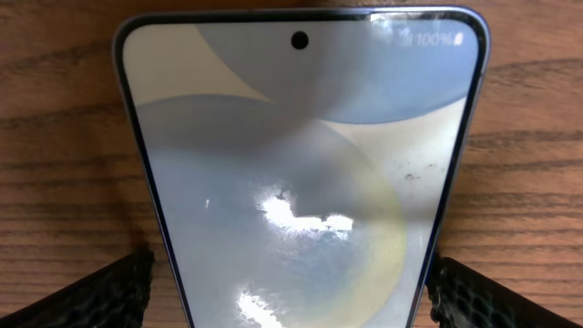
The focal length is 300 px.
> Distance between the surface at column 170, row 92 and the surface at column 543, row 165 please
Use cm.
9.9 cm
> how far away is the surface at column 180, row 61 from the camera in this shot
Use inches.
2.5 in
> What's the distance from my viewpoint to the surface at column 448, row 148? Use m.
0.073 m
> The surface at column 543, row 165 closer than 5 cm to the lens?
No
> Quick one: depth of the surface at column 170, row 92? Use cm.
6.6 cm
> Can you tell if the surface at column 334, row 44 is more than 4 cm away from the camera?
Yes
